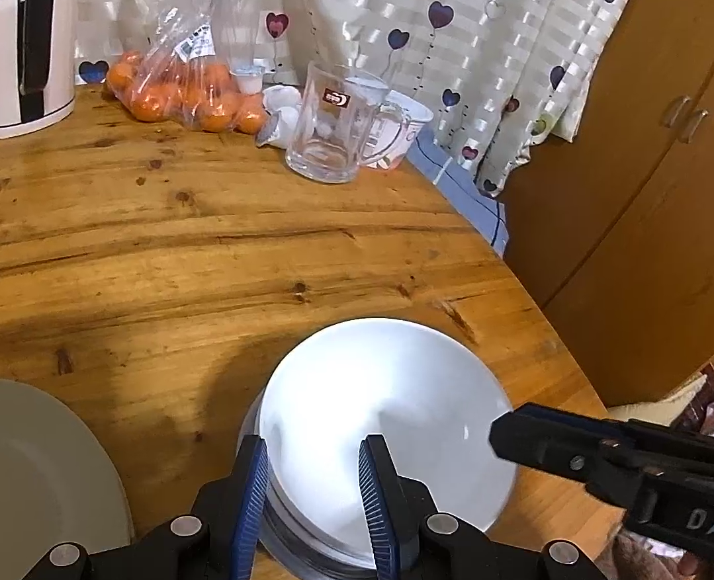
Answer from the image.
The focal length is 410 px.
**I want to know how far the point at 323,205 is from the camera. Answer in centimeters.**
Its depth is about 39.3 cm.

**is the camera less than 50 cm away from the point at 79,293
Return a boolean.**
True

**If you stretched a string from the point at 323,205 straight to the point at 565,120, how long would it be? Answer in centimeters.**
84.1 cm or so.

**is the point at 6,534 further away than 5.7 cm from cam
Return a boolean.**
True

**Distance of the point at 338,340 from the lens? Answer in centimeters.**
18.5 cm or so.

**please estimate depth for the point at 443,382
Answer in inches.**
It's 7.4 in away.

